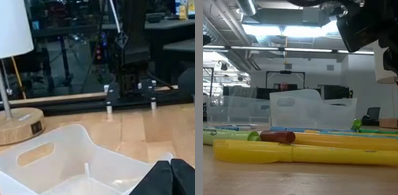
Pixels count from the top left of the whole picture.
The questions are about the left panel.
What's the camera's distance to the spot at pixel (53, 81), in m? 3.416 m
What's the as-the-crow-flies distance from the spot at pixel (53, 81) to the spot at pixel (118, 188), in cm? 304.9 cm
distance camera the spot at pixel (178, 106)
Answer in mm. 732 mm
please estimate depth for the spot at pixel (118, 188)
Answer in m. 0.420 m
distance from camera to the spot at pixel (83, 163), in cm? 47.0 cm
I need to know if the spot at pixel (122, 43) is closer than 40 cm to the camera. no
